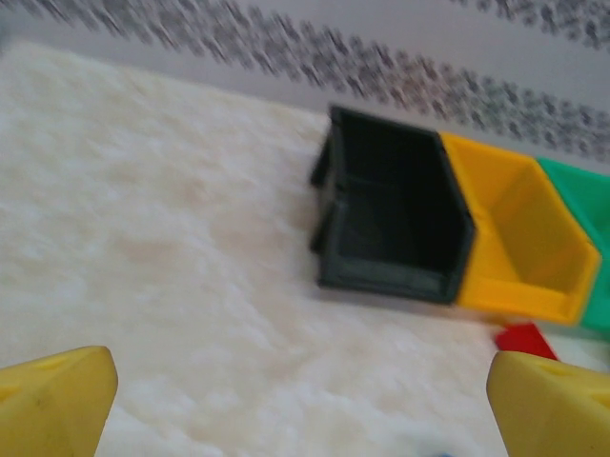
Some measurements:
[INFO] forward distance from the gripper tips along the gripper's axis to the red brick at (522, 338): 6.8 in
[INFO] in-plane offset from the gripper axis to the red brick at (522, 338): 7.3 in to the right, then 5.8 in down
